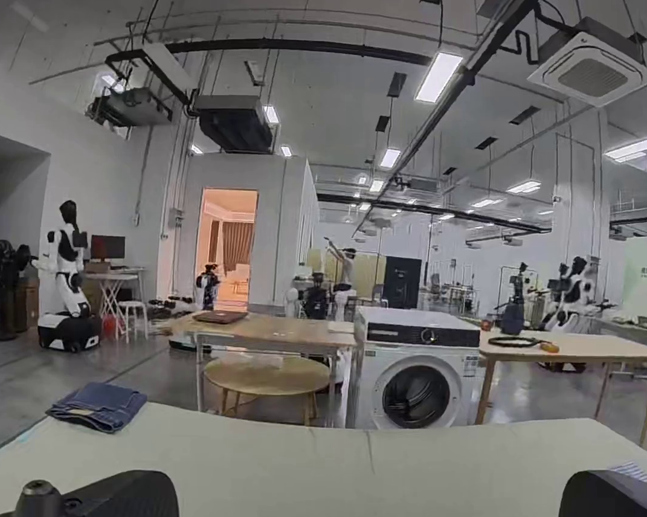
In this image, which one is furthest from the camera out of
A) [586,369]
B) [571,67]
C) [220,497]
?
[586,369]

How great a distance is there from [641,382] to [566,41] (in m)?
4.418

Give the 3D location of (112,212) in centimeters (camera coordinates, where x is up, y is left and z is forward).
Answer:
(89.6, 367.4, 533.9)

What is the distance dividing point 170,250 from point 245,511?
20.581ft

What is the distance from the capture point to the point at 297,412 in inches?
91.45

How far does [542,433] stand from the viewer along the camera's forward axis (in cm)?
94.6

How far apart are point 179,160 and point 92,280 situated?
2.982 meters

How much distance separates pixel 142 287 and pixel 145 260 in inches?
19.11

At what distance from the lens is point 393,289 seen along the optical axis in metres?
8.304

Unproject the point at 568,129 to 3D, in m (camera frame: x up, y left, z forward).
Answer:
(2.977, -5.086, 5.831)

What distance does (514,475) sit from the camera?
0.710 metres

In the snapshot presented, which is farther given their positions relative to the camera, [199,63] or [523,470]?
[199,63]

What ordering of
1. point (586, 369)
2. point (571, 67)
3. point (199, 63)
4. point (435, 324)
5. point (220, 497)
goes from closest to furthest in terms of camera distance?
point (220, 497)
point (435, 324)
point (571, 67)
point (586, 369)
point (199, 63)

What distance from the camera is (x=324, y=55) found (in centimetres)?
633.7

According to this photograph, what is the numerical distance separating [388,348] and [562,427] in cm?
85.0

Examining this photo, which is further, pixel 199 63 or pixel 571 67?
pixel 199 63

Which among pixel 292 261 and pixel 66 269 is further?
pixel 292 261

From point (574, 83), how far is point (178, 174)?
6377mm

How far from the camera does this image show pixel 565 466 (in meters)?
0.714

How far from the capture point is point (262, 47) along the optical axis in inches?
152.67

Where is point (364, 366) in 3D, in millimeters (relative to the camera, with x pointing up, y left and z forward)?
(-507, -188, 1548)

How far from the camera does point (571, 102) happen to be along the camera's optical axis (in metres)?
5.695

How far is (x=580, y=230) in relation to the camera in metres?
5.674
